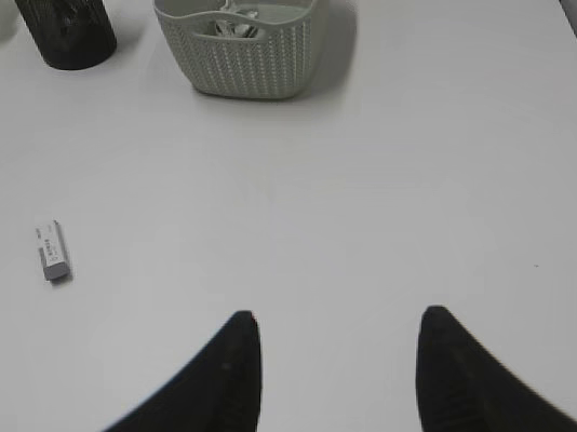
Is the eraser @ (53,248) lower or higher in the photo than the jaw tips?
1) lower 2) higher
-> 2)
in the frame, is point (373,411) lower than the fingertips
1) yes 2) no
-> 1)
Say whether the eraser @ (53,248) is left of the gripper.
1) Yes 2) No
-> 1)
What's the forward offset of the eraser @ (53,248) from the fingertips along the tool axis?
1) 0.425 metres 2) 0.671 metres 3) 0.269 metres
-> 3)
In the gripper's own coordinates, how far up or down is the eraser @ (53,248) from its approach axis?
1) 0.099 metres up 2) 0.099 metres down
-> 2)
